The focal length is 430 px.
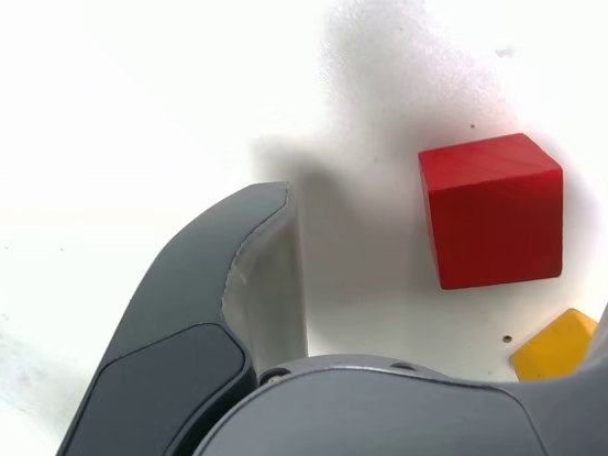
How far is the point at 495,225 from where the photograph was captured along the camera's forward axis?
5.59 inches

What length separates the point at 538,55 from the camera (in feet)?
0.498

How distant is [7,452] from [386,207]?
0.347 m

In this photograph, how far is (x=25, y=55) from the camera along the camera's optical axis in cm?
17.5

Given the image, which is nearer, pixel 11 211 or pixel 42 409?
pixel 11 211

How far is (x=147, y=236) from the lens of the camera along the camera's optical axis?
0.689 feet

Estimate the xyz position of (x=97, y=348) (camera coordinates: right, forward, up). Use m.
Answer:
(-0.124, 0.253, -0.073)

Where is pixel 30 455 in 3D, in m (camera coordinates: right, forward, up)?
(-0.209, 0.319, -0.174)

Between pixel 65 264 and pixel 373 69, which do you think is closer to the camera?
pixel 373 69

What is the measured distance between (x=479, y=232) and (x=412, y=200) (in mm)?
44

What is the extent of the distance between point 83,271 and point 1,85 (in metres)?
0.098

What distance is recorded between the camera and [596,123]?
16.0cm

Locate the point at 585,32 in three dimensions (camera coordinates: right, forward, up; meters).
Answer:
(0.095, 0.147, 0.066)

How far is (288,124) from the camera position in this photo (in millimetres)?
175

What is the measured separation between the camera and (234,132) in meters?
0.179

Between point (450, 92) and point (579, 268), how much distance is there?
0.322 ft

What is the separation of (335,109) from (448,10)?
5.1 cm

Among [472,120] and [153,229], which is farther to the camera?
[153,229]

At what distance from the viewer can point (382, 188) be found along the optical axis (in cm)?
18.3

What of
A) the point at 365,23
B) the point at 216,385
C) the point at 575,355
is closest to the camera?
the point at 216,385

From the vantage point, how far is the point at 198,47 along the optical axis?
165 millimetres

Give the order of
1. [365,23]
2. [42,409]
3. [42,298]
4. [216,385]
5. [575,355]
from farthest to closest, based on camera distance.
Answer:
[42,409]
[42,298]
[575,355]
[365,23]
[216,385]

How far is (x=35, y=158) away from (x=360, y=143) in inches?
5.95
